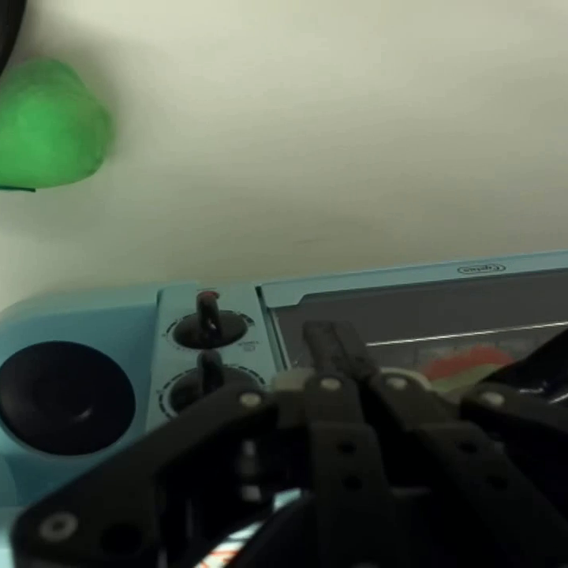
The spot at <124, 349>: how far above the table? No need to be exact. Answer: approximately 0.05 m
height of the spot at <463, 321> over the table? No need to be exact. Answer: approximately 0.08 m
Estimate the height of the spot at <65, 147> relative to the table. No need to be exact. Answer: approximately 0.06 m
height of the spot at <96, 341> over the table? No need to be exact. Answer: approximately 0.05 m
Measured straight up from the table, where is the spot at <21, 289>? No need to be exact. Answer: approximately 0.00 m
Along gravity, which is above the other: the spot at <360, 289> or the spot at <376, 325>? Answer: the spot at <376, 325>
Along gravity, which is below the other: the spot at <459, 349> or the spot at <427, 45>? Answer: the spot at <427, 45>
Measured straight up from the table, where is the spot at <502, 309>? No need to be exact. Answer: approximately 0.07 m
